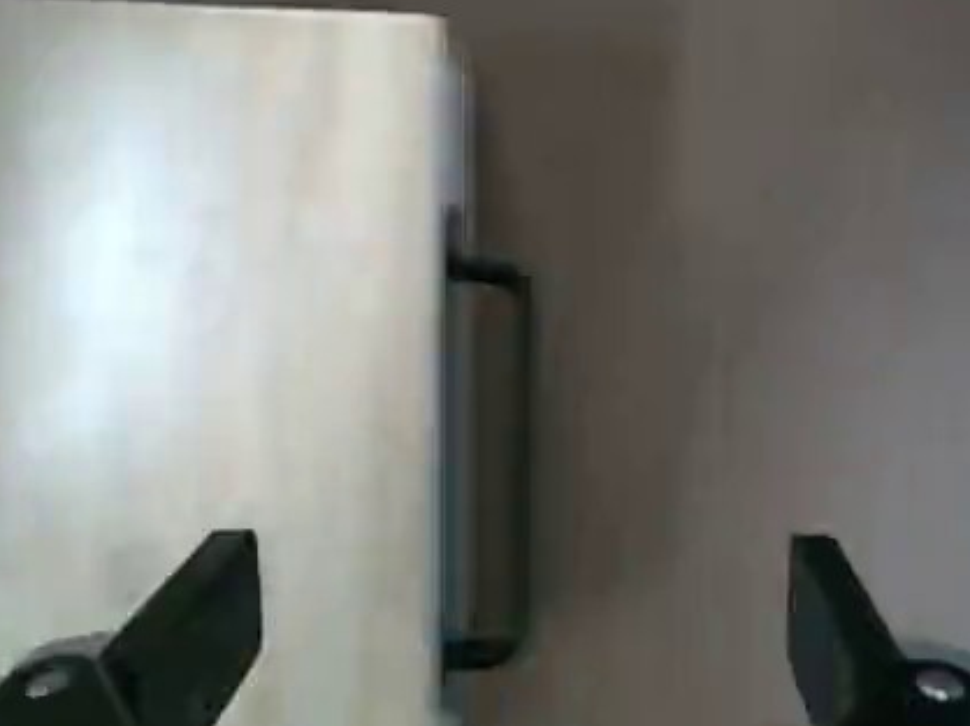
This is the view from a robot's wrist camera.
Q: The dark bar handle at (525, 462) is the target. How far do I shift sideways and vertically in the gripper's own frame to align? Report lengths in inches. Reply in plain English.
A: To line the gripper up with the dark bar handle at (525, 462) in its own frame, it should move 1.0 in to the left and 4.4 in down.
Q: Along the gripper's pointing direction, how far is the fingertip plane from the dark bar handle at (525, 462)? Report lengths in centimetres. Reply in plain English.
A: The remaining forward travel before the fingers are even with the dark bar handle at (525, 462) is 34.0 cm.
